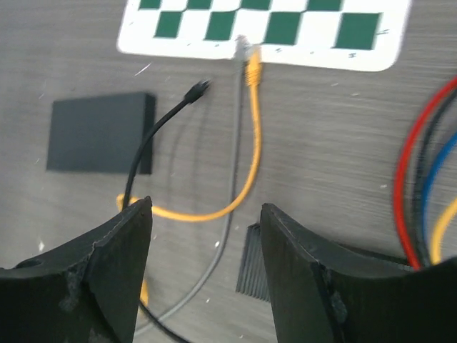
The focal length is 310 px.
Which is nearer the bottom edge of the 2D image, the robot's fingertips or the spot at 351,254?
The spot at 351,254
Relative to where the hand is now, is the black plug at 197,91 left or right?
left
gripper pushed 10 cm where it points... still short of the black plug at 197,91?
Yes
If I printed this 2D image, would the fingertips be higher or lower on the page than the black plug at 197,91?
Lower
